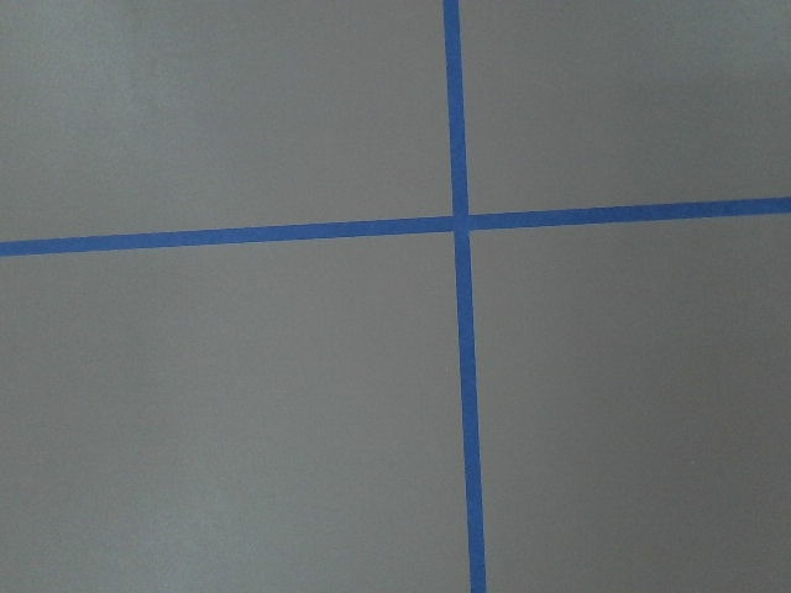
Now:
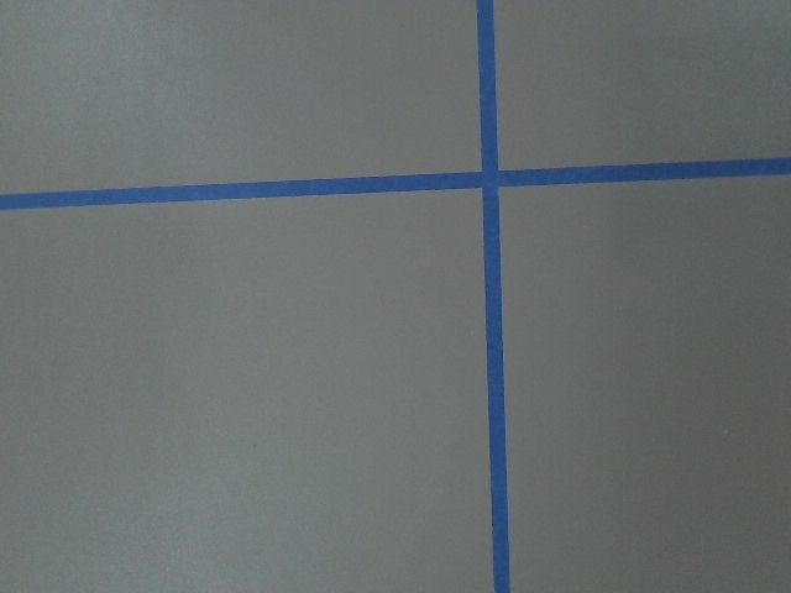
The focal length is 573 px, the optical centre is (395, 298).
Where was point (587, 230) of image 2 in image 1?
[555, 270]
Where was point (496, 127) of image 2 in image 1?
[466, 174]
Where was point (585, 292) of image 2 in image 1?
[554, 329]
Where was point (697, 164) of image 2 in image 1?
[658, 207]
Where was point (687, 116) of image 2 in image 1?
[648, 161]
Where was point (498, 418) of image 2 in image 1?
[473, 452]
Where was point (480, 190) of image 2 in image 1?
[452, 233]
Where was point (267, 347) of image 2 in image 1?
[251, 386]
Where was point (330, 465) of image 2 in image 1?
[312, 499]
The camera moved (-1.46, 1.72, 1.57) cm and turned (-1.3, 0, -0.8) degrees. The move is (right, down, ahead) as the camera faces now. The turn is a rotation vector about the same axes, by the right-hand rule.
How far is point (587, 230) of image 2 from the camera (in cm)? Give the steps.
Match in image 1: (555, 270)
Lens distortion: small
Without the rotation = (555, 270) rotated by (1.3, 0, 0.8) degrees = (556, 259)
Disparity in x = 556 - 587 = -31 px
Pixels from centre = 556 - 395 = 161 px
Depth = (focal length × move right - pixels from centre × move ahead) / disparity = (573 × (-1.46) - 161 × 1.57) / (-31) = (-836.58 - 252.77) / (-31) = -1089.35 / (-31) = 35.1 cm
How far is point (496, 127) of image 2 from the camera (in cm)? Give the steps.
Match in image 1: (466, 174)
Lens distortion: small
Without the rotation = (466, 174) rotated by (1.3, 0, 0.8) degrees = (468, 161)
Disparity in y = 161 - 127 = 34 px
Pixels from centre = 161 - 298 = -137 px
Depth = (focal length × move down - pixels from centre × move ahead) / disparity = (573 × 1.72 - (-137) × 1.57) / 34 = (985.56 - (-215.09)) / 34 = 1200.65 / 34 = 35.3 cm
